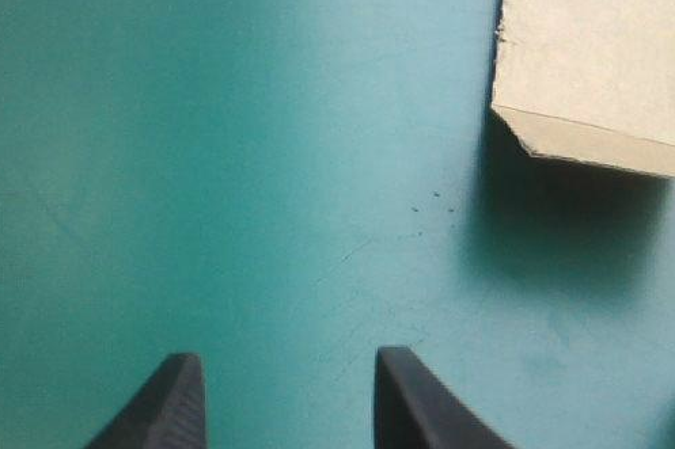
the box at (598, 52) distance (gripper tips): 29.6 centimeters
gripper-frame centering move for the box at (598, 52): 16.0 centimeters right, then 3.1 centimeters up
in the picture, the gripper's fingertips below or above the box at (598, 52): below
